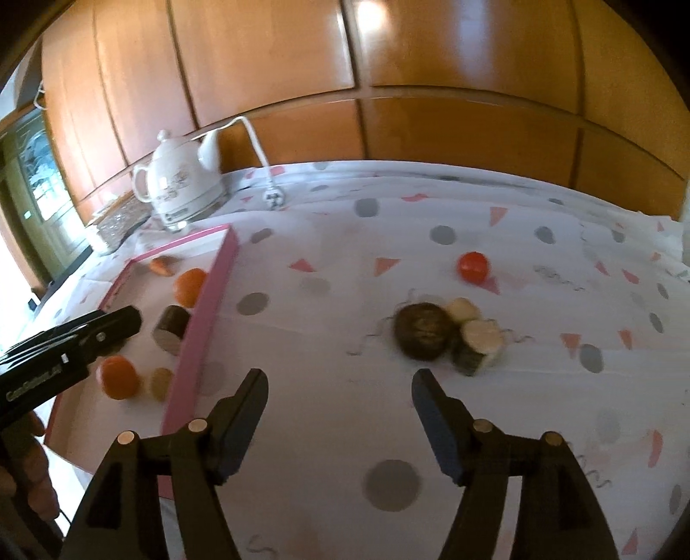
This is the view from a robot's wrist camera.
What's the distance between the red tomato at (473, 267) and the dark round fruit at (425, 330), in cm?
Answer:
9.2 cm
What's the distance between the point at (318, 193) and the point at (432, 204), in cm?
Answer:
19.0 cm
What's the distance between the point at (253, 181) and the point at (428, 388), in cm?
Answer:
50.6 cm
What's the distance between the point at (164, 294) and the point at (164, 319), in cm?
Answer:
11.5 cm
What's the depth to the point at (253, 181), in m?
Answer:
0.470 m
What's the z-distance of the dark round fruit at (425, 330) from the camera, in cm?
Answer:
16.6 cm
